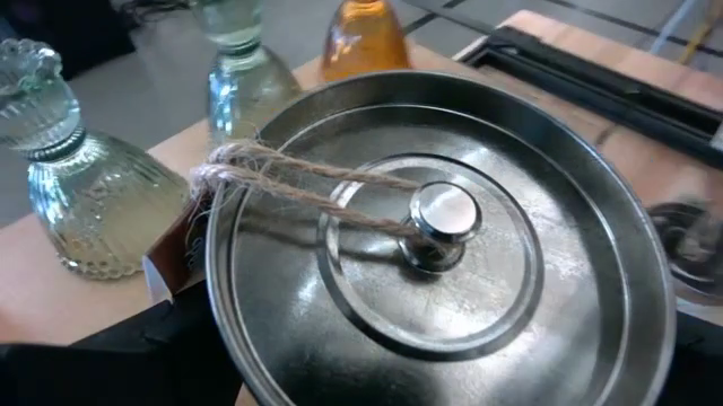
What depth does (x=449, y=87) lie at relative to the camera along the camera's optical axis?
0.114 metres

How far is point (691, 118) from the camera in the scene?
0.404 m

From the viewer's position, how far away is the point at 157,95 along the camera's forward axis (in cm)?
185.0

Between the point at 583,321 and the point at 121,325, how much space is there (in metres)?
0.093

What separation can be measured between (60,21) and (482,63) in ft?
7.210

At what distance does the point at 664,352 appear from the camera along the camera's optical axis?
61mm

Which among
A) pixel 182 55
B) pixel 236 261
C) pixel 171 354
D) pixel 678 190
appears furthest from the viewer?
pixel 182 55

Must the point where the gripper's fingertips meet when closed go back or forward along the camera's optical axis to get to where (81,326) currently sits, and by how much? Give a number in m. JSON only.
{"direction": "forward", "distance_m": 0.181}

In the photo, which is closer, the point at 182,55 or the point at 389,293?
the point at 389,293

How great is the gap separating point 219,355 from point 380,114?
79mm

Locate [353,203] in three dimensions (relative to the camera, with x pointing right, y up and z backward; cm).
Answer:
(-0.3, 0.1, -9.6)

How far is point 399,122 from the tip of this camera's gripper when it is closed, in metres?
0.046

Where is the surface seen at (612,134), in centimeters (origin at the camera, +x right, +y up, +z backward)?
(27.8, 8.1, -40.7)

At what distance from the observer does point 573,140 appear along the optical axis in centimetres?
10.3

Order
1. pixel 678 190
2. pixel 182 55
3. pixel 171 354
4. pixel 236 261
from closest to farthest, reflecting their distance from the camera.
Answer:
pixel 171 354 < pixel 236 261 < pixel 678 190 < pixel 182 55

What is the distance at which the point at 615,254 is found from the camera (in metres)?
0.089

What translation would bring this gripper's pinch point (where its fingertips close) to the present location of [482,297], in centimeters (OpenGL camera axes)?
(1.7, -0.2, 2.5)

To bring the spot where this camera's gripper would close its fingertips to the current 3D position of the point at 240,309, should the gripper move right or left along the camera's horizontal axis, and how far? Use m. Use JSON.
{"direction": "left", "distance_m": 0.036}

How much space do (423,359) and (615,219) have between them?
0.201ft

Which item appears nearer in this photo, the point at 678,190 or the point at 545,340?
the point at 545,340

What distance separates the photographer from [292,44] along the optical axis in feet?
6.862

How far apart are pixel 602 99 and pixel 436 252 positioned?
46.9 cm

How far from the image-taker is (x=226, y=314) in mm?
68

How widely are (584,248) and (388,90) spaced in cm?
7.1

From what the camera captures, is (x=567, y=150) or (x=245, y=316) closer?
(x=245, y=316)

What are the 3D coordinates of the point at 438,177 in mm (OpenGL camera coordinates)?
(21, 8, -104)

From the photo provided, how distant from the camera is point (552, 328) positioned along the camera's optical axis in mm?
83
